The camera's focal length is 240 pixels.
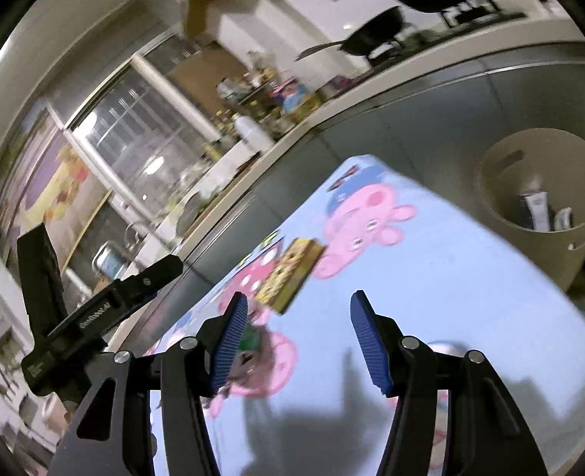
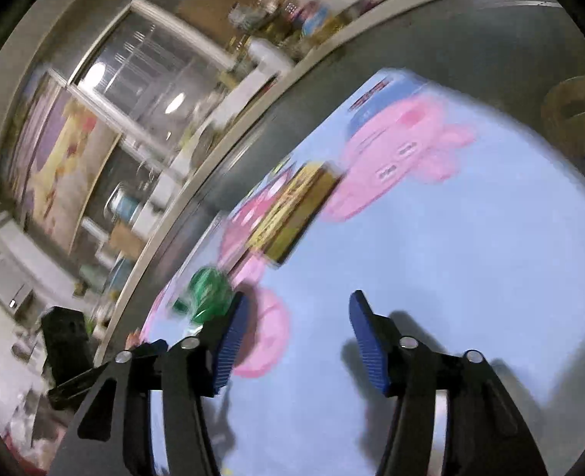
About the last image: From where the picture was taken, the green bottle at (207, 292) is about 226 mm away.
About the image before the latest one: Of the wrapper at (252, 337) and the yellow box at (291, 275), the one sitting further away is the yellow box.
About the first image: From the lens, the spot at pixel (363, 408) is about 153 mm away.
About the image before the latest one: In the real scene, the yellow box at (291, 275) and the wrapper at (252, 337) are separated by 102 mm, point to point.
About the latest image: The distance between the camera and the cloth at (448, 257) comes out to 111 mm.
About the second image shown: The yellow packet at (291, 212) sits 236 mm from the camera.
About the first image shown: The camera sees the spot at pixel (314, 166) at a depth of 972 mm.
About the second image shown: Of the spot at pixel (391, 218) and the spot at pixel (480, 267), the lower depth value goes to the spot at pixel (480, 267).
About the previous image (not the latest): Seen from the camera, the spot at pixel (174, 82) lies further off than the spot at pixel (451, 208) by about 1007 mm.
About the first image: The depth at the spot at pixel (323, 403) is 182 mm.
